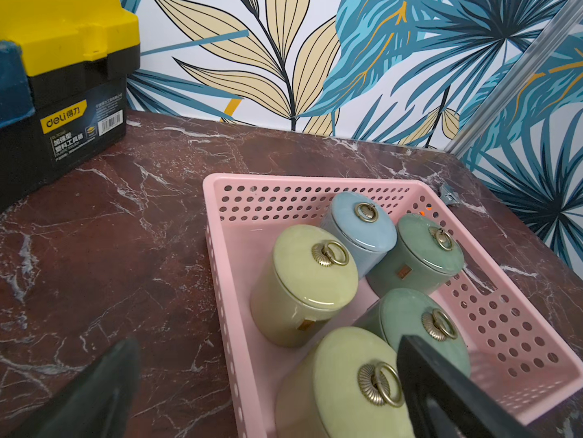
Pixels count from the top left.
<question>side-to-side offset of the yellow-green canister at (305, 287) from fingertips
Tell me briefly.</question>
<answer>For the yellow-green canister at (305, 287): 1.2 inches to the right.</answer>
<question>side-to-side offset of the pink basket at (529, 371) from fingertips
Tell me briefly.</question>
<answer>For the pink basket: 11.2 inches to the right.</answer>
<question>side-to-side offset of the olive-green tea canister at (405, 313) from fingertips
Reply in plain English.</question>
<answer>For the olive-green tea canister at (405, 313): 4.6 inches to the right.</answer>
<question>what depth is the yellow-green canister at (305, 287) at
Answer in a sentence.</question>
<answer>It's roughly 8.6 inches from the lens.</answer>
